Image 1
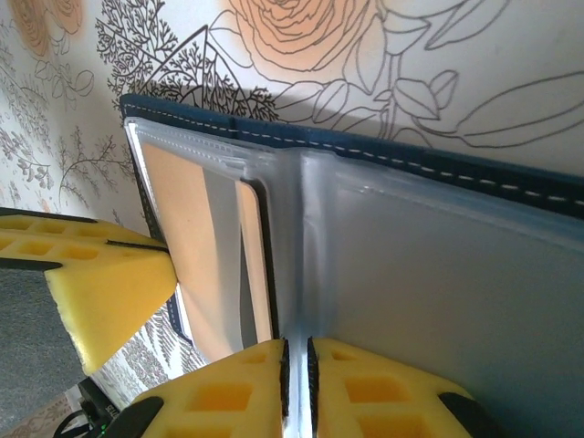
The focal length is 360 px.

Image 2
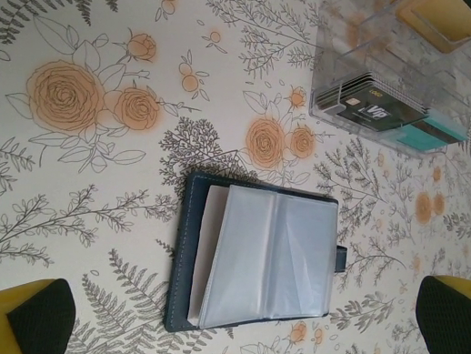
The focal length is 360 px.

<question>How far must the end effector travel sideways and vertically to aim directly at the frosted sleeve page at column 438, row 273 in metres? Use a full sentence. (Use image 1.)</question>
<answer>Lining the jaws up with the frosted sleeve page at column 438, row 273 requires a translation of 0.024 m to the right and 0.036 m up.</answer>
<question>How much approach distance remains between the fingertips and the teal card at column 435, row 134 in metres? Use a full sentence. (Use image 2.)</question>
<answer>Looking down the gripper's axis, the fingertips are behind the teal card at column 435, row 134 by 0.271 m.</answer>
